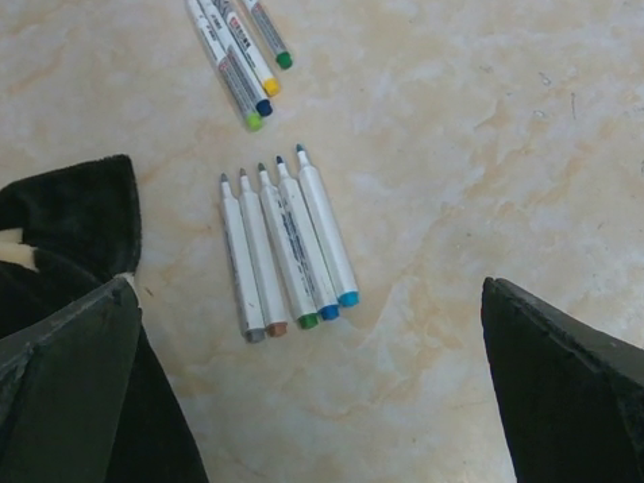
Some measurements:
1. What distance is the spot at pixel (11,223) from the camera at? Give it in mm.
372 mm
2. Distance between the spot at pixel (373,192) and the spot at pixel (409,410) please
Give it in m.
0.133 m
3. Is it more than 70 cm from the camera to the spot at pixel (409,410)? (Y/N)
N
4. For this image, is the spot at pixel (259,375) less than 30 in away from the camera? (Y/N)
Y
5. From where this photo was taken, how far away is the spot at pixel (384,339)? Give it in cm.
34.5 cm
